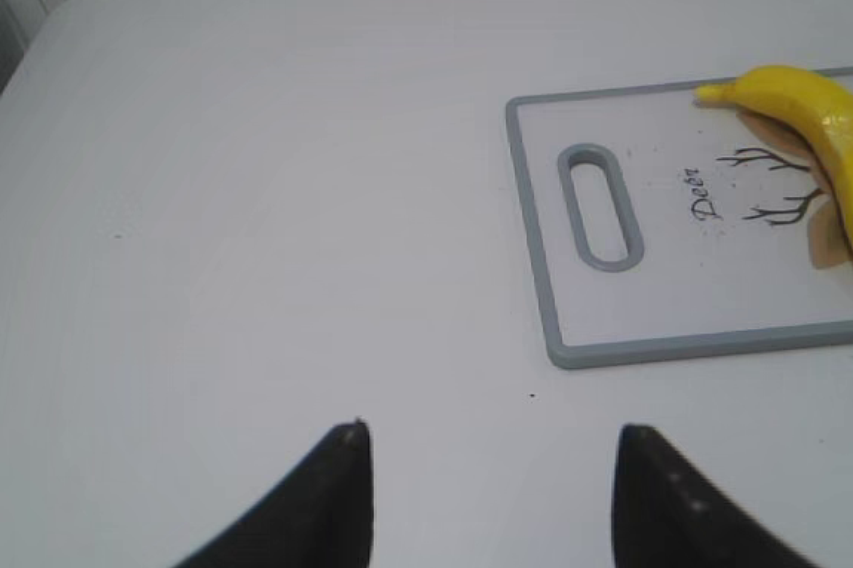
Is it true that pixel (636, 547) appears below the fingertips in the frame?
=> Yes.
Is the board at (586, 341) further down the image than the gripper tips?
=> No.
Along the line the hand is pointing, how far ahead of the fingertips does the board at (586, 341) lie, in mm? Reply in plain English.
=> It's 258 mm.
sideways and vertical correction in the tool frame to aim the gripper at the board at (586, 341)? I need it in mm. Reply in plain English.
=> It's 55 mm to the right and 93 mm down.
